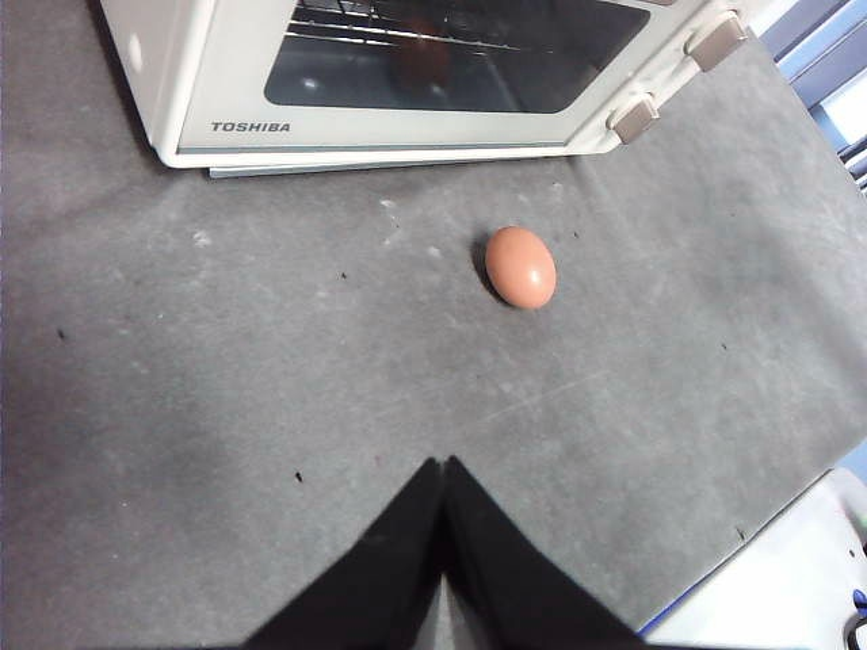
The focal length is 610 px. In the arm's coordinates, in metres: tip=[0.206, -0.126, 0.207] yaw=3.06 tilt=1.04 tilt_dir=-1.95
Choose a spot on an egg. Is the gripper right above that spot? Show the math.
Egg: at (519, 263)
Going straight down, the gripper lands at: (248, 626)
Offset right in the image: about 0.128 m
Offset up in the image: about 0.220 m
Image right, in the arm's axes = (cos(yaw), sin(yaw)) = (cos(3.06), sin(3.06)) = (-0.997, 0.082)
Image up, in the arm's axes = (-sin(yaw), cos(yaw)) = (-0.082, -0.997)
Move = offset right * image right + offset up * image up = 0.128 * (-0.997, 0.082) + 0.220 * (-0.082, -0.997) = (-0.146, -0.209) m
Target = tip + move = (0.206, -0.126) + (-0.146, -0.209) = (0.060, -0.335) m
Length of the move = sqrt((-0.146)^2 + (-0.209)^2) = 0.255 m
Lined up (within 0.02 m)? 0.255 >= 0.02, so no
